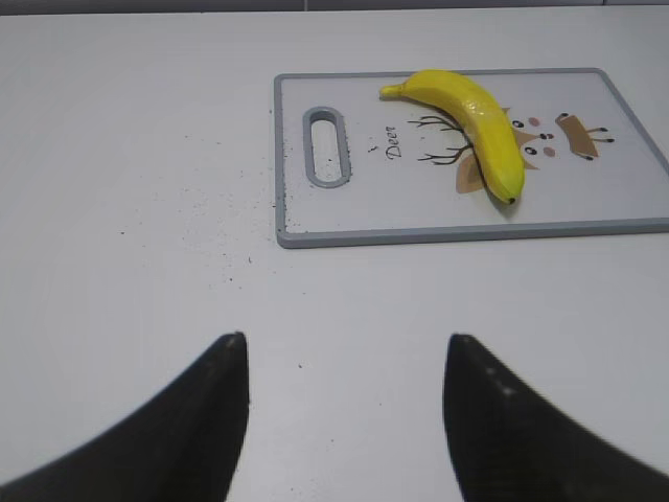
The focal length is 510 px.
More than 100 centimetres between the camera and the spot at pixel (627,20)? no
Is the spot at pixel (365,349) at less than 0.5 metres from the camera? yes
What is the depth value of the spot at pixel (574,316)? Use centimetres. 37.7 centimetres
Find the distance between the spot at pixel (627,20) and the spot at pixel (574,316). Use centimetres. 44.9 centimetres
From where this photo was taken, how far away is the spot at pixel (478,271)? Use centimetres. 40.0 centimetres
